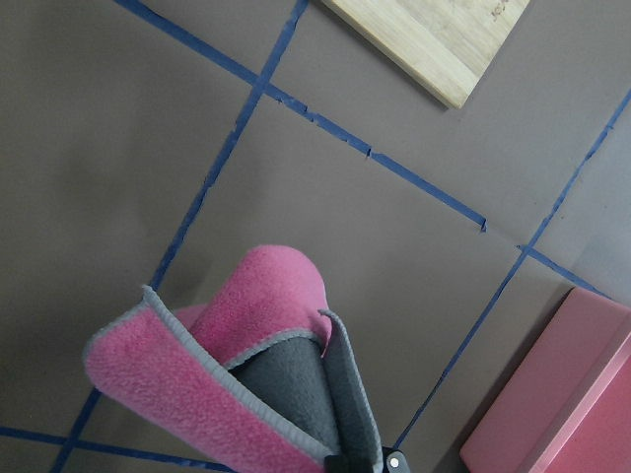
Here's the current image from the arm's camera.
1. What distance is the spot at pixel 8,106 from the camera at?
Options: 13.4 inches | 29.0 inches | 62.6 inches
13.4 inches
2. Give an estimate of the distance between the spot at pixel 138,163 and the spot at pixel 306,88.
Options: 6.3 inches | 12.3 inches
6.3 inches
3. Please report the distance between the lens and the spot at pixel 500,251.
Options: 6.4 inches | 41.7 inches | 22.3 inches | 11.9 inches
22.3 inches
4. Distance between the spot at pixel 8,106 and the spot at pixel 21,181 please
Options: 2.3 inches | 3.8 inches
2.3 inches
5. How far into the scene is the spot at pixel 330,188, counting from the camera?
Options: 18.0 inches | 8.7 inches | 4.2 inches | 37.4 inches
18.0 inches
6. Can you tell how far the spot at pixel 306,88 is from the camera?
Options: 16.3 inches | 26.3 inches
16.3 inches
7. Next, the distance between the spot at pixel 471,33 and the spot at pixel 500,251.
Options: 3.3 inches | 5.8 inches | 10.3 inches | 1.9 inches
10.3 inches
